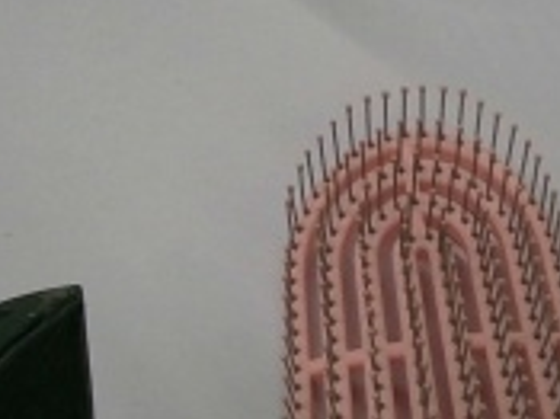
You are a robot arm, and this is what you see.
Between the pink hairbrush located at (446, 385) and pixel (129, 257), the one that lies farther from the camera is pixel (129, 257).
Taking depth into account, pixel (299, 327) and pixel (545, 231) are 6.7 cm apart.
The estimated depth of pixel (59, 17) from the camera is 27.6 cm.
Depth-wise, of pixel (14, 97) and pixel (299, 327), the nearer is pixel (299, 327).
Pixel (347, 215) and the pink hairbrush located at (446, 385) sit about 5.2 cm from each other.
